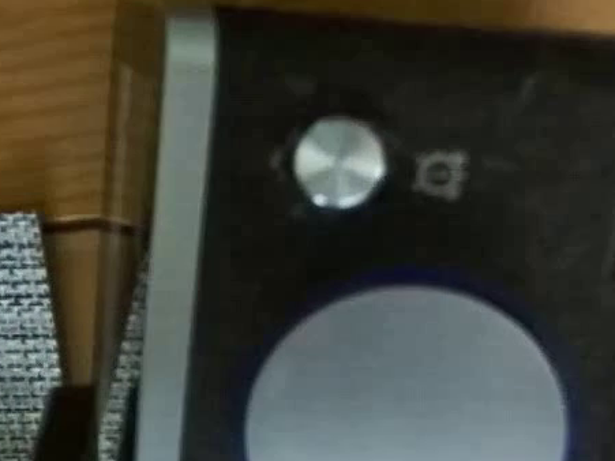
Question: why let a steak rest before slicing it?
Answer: Resting helps it hold on to more of its juices when it's cut.

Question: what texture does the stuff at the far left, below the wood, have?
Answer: speckled, woven-looking

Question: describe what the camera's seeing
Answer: A blurry close-up of a black panel with a silver edge, a small shiny metal knob and a large grey disc, with wood and grey fabric-like material around it.

Question: What distance separates the surface at [465, 449] from the camera? Measure in centimetres. No need to be exact.
Answer: About 13 centimeters.

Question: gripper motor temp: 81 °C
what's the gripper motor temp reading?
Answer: 81 °C

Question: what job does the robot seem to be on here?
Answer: Can't tell for sure from this frame, but it may be about to work a control on the device in front of it.

Question: depth from camera for the point at [449, 139]
Measure in centimetres. No need to be exact.
Answer: About 12 centimeters.

